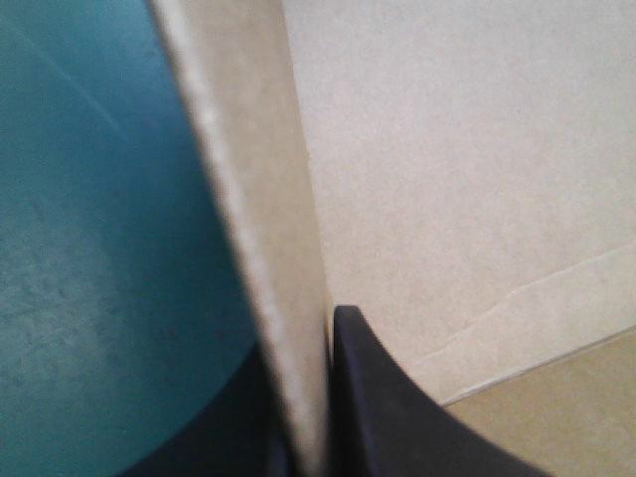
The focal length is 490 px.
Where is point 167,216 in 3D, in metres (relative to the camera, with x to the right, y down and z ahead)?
(-0.054, 0.001, 0.182)

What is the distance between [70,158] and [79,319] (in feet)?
0.196

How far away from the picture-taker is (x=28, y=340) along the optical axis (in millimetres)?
184

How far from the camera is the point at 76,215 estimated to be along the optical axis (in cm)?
17.8

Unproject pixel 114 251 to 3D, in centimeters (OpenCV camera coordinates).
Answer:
(-7.3, 1.4, 18.2)

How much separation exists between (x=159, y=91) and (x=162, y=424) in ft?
0.422

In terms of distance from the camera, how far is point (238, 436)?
0.221 feet

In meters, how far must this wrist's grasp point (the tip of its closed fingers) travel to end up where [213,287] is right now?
0.077

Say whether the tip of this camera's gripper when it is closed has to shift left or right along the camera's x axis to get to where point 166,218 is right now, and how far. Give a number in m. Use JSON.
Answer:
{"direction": "left", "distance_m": 0.056}

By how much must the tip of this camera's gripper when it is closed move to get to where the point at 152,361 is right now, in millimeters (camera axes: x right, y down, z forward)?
(-64, 25, 71)

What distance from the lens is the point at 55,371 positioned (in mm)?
187

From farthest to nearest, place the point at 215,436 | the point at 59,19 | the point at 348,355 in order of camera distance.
the point at 59,19 → the point at 348,355 → the point at 215,436

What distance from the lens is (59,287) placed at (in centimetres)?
18.2

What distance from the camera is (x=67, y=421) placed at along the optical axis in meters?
0.190

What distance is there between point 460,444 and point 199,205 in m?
0.136

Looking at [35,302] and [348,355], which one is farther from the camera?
[35,302]

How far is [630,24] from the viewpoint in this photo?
18.7 centimetres

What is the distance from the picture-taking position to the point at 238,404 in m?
0.076

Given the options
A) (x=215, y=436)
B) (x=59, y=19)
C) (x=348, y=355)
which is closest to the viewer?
(x=215, y=436)

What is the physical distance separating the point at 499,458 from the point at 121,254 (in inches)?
6.08

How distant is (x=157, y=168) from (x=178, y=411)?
9.7 cm

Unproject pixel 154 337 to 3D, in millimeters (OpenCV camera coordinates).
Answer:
(-61, 47, 190)

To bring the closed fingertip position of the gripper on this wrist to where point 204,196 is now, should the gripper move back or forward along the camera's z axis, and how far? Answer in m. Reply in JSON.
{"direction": "forward", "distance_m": 0.059}

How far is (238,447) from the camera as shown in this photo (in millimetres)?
64

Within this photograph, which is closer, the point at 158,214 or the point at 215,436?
the point at 215,436

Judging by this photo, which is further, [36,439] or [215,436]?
[36,439]

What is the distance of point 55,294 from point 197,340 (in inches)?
2.13
